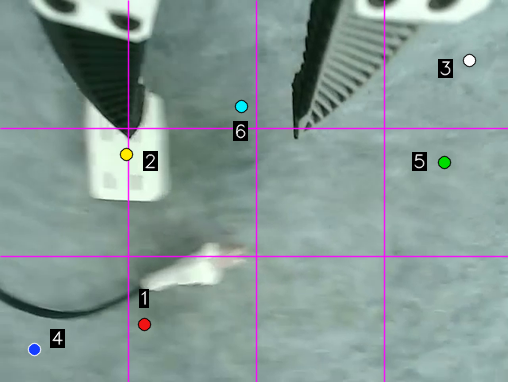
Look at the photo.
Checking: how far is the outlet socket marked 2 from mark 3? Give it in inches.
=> 6.5 inches
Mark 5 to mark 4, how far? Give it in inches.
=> 9.4 inches
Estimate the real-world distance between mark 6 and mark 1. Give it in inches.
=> 5.0 inches
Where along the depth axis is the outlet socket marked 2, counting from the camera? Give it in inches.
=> 6.4 inches
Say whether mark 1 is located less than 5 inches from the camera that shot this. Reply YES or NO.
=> NO
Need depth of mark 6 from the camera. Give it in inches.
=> 7.0 inches
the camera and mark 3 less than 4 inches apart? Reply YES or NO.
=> NO
